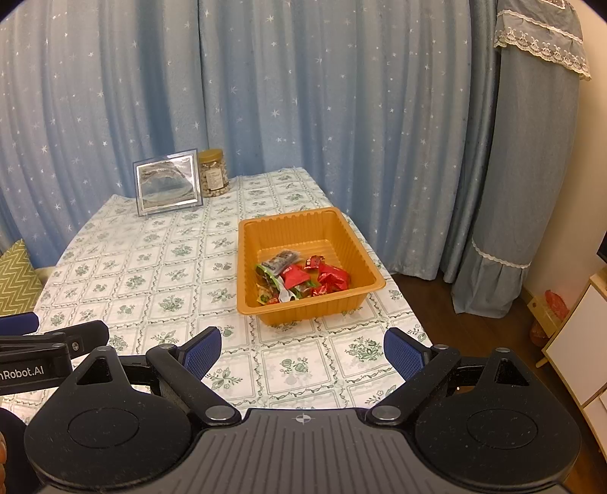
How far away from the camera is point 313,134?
3.401 feet

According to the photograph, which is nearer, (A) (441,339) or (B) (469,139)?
(B) (469,139)

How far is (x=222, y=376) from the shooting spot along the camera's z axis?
1.192ft

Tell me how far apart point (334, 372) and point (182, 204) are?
26.00 inches

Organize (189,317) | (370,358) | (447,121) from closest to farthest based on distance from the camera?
(370,358) < (189,317) < (447,121)

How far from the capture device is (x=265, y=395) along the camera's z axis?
33.9 cm

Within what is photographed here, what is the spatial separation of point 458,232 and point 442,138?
499 mm

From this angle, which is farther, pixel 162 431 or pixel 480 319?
pixel 480 319

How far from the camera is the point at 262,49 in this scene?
0.764 meters

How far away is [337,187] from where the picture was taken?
119.7 cm

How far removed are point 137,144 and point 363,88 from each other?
87.3cm

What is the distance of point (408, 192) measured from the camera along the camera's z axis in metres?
1.315

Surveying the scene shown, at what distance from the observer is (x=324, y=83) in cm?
92.1

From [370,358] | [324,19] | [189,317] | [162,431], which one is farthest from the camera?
[324,19]

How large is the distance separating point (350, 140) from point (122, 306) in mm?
1000

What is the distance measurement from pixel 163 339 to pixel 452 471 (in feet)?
1.538

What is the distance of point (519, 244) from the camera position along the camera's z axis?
3.401 ft

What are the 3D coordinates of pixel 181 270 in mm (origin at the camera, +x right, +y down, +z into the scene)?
(-256, 14, 564)

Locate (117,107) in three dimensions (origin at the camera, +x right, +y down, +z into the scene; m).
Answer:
(-0.669, -0.564, 0.750)

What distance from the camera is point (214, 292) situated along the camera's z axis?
50.4 cm

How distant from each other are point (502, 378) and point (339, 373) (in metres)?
0.308

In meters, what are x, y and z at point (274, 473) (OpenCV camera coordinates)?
(-0.005, 0.037, 0.040)

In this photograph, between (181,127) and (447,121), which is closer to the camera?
(181,127)
